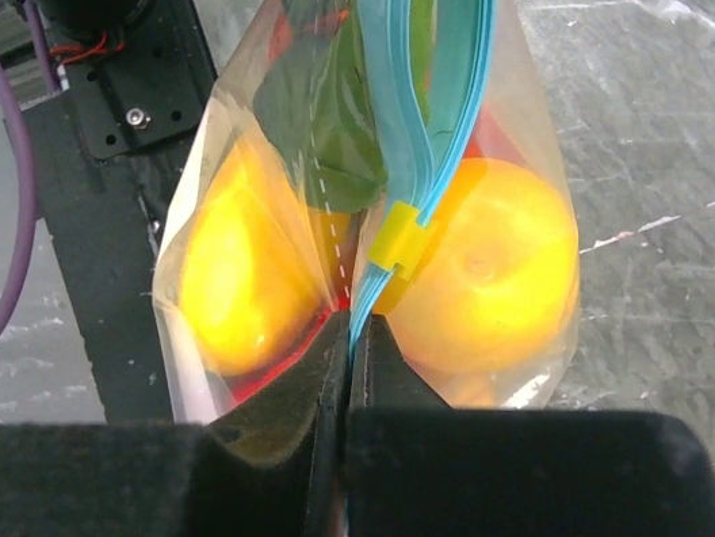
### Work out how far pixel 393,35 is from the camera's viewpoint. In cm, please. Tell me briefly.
The estimated depth of pixel 393,35 from the camera is 11.7 cm.

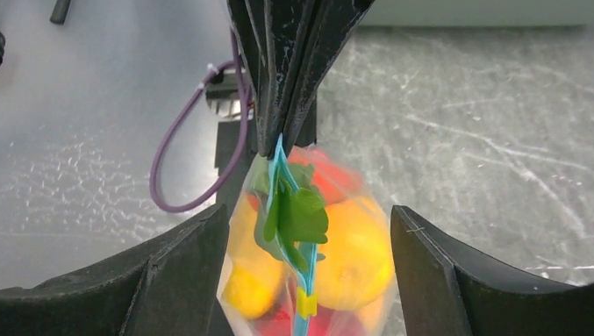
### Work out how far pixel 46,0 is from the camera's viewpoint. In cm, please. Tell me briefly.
The estimated depth of pixel 46,0 from the camera is 61.6 cm.

